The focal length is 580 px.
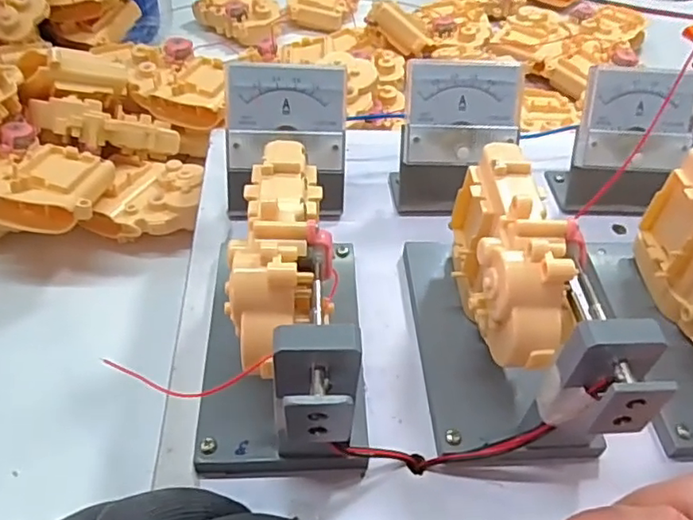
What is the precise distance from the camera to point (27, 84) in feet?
1.313

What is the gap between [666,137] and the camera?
1.102ft

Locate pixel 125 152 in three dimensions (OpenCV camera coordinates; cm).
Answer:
(-15.9, -7.7, 41.8)

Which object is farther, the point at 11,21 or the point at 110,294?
the point at 11,21

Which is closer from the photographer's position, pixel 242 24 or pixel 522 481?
pixel 522 481

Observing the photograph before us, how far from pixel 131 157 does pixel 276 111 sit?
0.533 ft

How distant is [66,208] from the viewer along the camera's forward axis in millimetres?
342

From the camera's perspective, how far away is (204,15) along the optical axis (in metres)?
0.608

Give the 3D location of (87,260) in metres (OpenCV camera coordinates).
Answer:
(-0.174, 0.000, 0.393)

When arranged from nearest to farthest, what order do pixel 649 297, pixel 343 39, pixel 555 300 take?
pixel 555 300
pixel 649 297
pixel 343 39

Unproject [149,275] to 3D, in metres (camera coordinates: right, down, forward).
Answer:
(-0.131, 0.010, 0.389)

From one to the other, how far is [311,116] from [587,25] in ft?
1.469

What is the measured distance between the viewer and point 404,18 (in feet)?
1.793

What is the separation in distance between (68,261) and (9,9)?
0.227 metres

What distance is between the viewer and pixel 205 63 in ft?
1.517

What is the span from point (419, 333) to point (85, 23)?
1.452 feet

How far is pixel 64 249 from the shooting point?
39.5 centimetres

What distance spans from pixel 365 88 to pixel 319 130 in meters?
0.154

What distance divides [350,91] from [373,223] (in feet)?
0.515

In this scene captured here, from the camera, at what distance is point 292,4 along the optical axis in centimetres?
62.6

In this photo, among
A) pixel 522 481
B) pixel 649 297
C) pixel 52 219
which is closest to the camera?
pixel 522 481

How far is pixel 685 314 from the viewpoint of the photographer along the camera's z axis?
0.275m

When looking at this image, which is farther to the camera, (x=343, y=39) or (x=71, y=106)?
(x=343, y=39)
